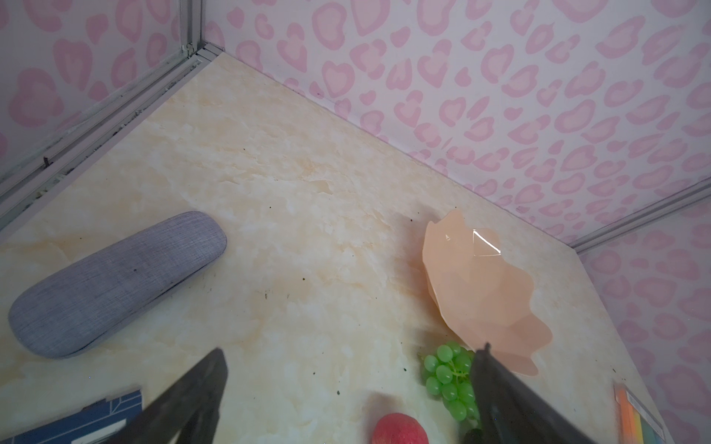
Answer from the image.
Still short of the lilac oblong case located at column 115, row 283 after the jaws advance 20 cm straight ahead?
no
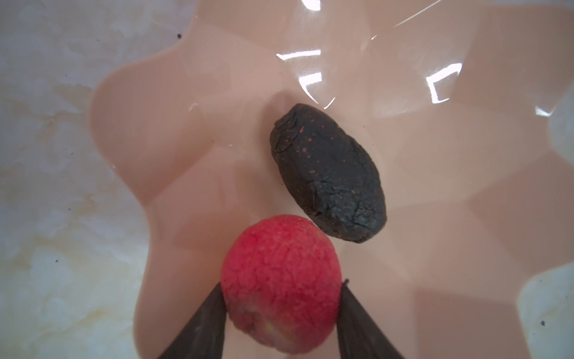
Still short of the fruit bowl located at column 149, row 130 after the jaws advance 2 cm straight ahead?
yes
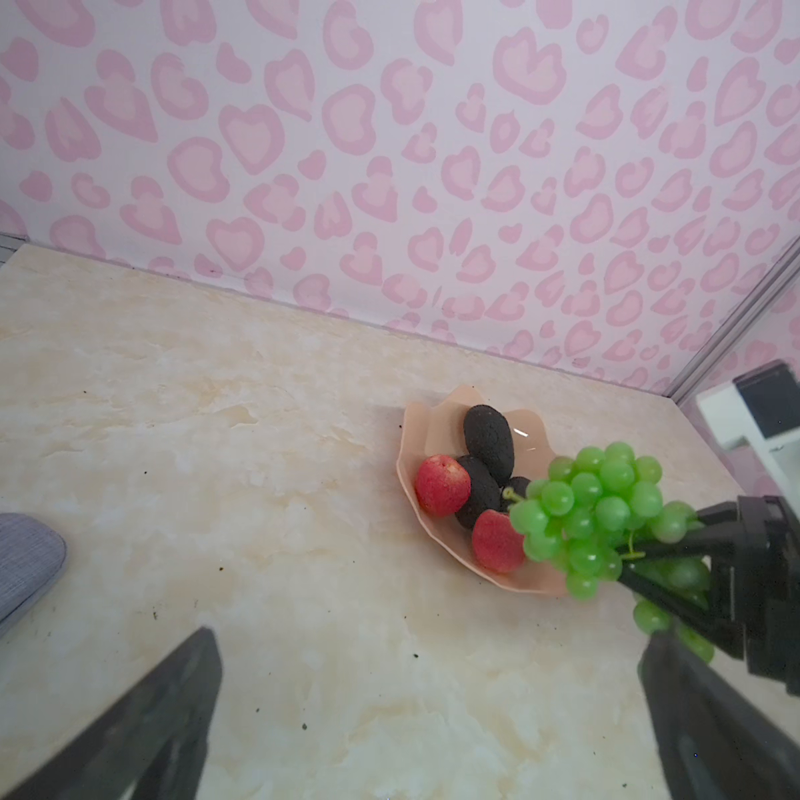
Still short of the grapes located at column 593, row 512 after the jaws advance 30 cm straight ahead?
no
